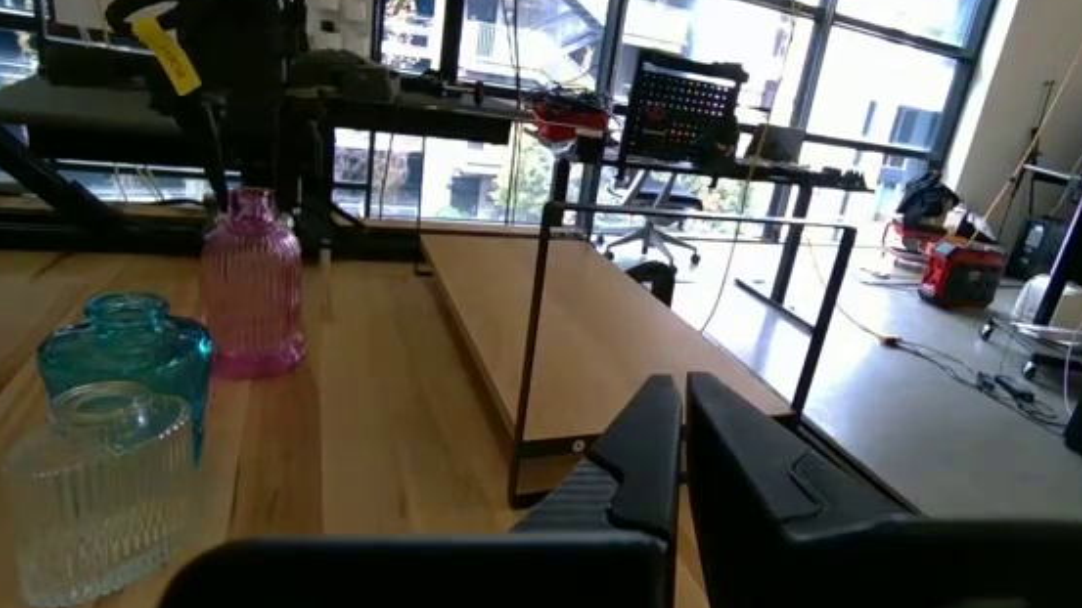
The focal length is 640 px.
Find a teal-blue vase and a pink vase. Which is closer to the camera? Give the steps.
Teal-blue vase: pixel (141, 347), depth ≈ 30.9 cm
Pink vase: pixel (249, 259), depth ≈ 42.1 cm
Compare the depths: 30.9 < 42.1
Closer to the camera: teal-blue vase
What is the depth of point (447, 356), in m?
0.531
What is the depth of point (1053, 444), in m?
2.559
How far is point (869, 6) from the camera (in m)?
4.277
